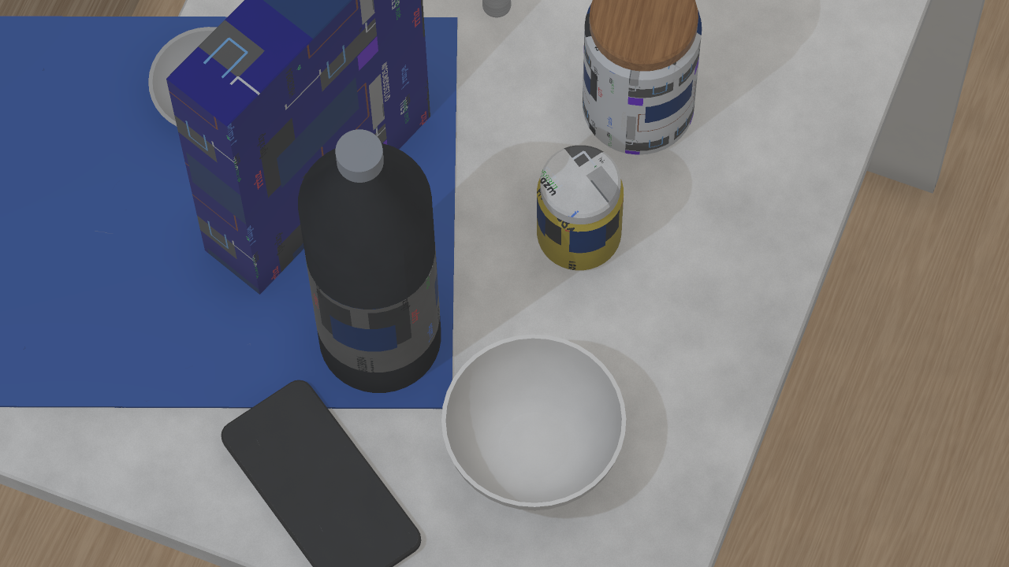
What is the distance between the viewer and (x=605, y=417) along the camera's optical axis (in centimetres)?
237.5

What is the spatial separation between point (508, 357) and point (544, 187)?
124mm

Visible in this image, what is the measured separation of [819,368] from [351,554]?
114.6 cm

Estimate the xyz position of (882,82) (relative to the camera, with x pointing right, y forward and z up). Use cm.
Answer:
(28.0, 250.5, 14.9)

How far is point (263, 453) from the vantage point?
2.383 m

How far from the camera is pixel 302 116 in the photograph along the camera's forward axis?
2.281 metres

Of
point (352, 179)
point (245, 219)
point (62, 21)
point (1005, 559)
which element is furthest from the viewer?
point (1005, 559)

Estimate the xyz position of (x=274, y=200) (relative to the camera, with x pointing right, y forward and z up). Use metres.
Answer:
(-0.159, 2.340, 0.058)

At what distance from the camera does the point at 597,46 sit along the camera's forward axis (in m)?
2.363

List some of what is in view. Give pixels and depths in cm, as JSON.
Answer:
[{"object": "bottle", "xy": [371, 263], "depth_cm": 219.6}, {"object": "jar", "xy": [640, 72], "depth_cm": 236.2}]

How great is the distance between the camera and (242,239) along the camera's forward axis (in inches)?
92.89

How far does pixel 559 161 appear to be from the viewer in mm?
2377

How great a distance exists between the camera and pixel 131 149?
97.89 inches

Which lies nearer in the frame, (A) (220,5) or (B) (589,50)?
(B) (589,50)

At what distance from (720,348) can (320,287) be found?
12.62 inches

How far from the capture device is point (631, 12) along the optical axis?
2363mm

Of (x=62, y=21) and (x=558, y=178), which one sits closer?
(x=558, y=178)

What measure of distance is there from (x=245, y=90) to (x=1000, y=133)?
1.489m
